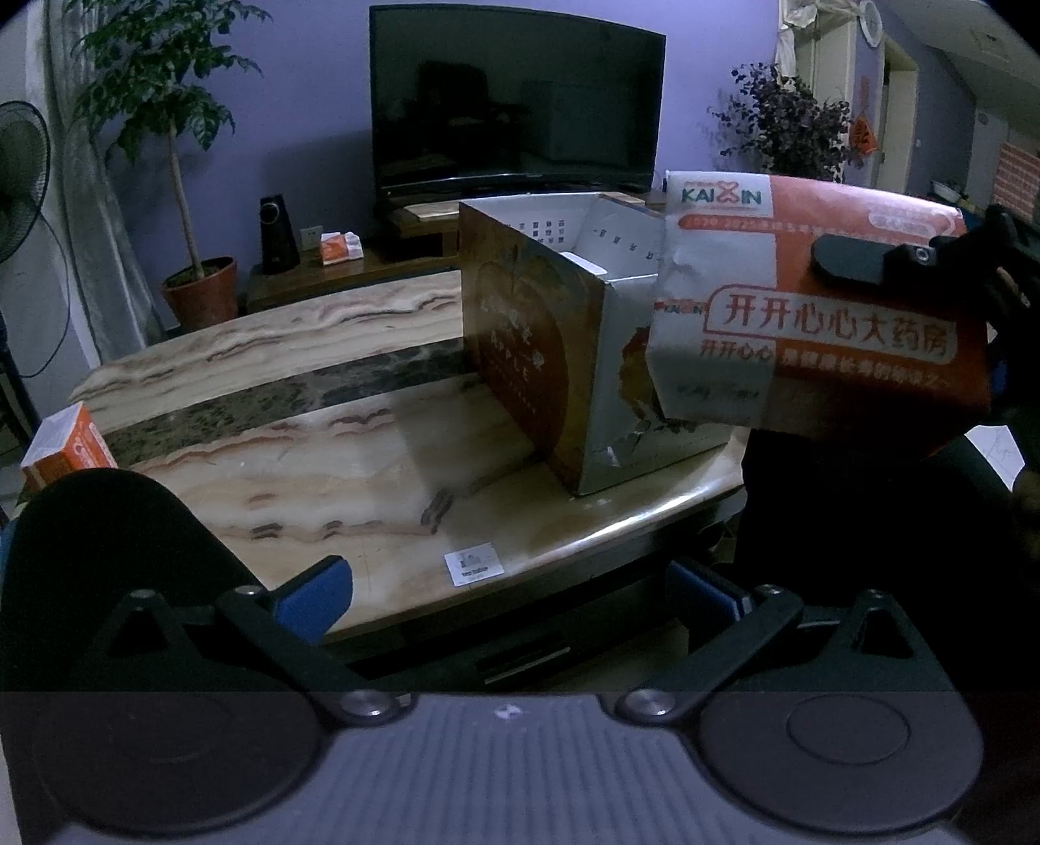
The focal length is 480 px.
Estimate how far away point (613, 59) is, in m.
1.30
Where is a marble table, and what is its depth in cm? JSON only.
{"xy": [292, 468], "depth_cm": 49.9}
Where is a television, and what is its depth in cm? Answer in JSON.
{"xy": [513, 110], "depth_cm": 134.7}
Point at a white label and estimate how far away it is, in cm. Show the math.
Position in the image: (474, 565)
Edges: (449, 572), (499, 559)
Span in the image = √((499 - 449)² + (572 - 559)²) = 52 px
Real span ≈ 4.4 cm
Distance from the camera = focal length × real span / span in the image = 480 × 4.4 / 52 = 40.6 cm
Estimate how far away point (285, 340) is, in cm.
74.2
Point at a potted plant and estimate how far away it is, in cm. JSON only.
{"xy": [195, 293], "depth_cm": 114.9}
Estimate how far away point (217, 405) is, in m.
0.60
